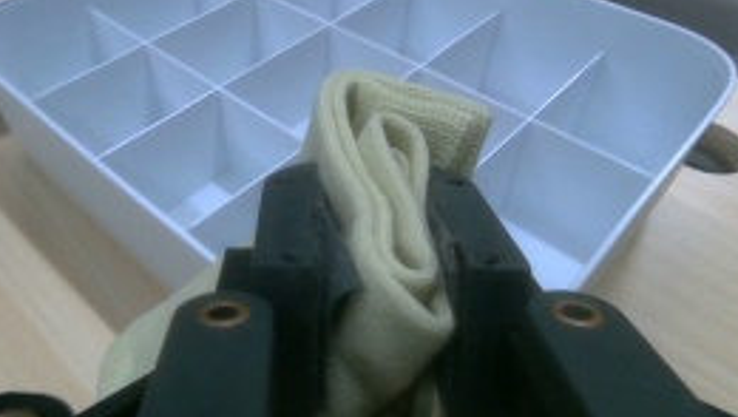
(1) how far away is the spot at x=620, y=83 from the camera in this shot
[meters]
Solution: Around 0.320 meters.
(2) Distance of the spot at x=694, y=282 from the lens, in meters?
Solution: Estimated at 0.297 meters.
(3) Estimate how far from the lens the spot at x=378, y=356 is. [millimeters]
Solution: Its depth is about 82 millimeters.
